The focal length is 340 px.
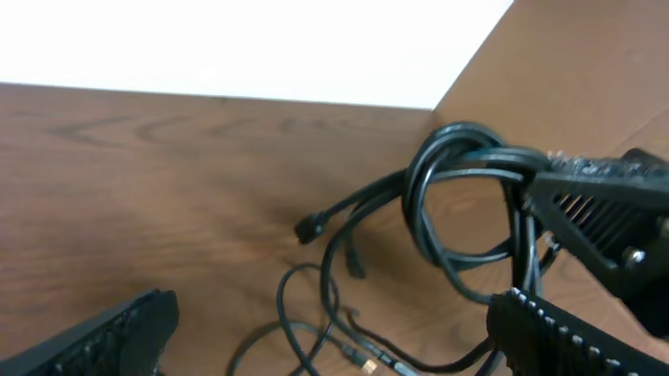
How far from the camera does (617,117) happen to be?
0.698 meters

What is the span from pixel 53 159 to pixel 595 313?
94.4cm

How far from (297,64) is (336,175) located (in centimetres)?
23.6

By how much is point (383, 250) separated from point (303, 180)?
174 millimetres

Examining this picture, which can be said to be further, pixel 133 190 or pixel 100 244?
pixel 133 190

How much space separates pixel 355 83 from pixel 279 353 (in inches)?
23.41

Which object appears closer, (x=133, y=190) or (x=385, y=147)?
(x=133, y=190)

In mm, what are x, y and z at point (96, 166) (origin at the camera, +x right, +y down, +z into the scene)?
(-306, -28, 429)

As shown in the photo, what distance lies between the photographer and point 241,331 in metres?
0.368

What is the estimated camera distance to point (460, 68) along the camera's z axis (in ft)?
3.057

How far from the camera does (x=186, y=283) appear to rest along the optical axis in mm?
378

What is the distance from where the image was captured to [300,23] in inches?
23.59

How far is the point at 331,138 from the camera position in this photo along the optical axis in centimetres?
69.4

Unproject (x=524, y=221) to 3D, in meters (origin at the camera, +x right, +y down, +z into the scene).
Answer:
(0.095, 0.017, 0.172)

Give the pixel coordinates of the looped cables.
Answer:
(459, 198)

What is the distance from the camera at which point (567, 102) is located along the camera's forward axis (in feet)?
2.506

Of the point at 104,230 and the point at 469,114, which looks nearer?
the point at 104,230

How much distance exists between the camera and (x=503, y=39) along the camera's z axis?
85.3cm
